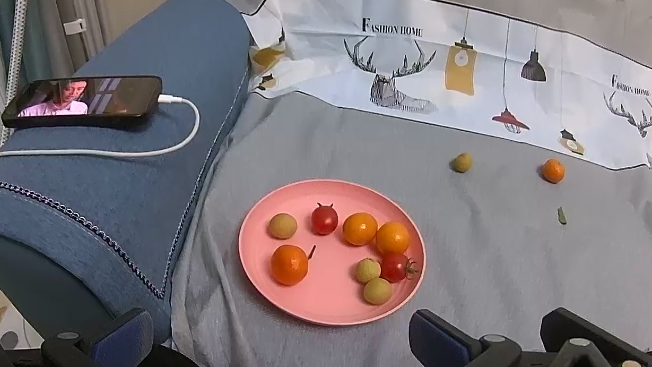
Operator: Looking at this photo, is the orange fruit at (360, 227) or the charging phone farther from where the picture was taken? Answer in JSON.
Robot: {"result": "orange fruit"}
Operator: Estimate depth: the yellow-green fruit at (283, 224). Use metres. Answer in JSON.
Robot: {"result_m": 0.427}
Operator: Confirm or deny: the pink plate is wider than 0.1 m. Answer in JSON.
Robot: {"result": true}
Operator: The orange fruit at (360, 227) — how wide is it in reality? Use metres. Answer in JSON.
Robot: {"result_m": 0.037}
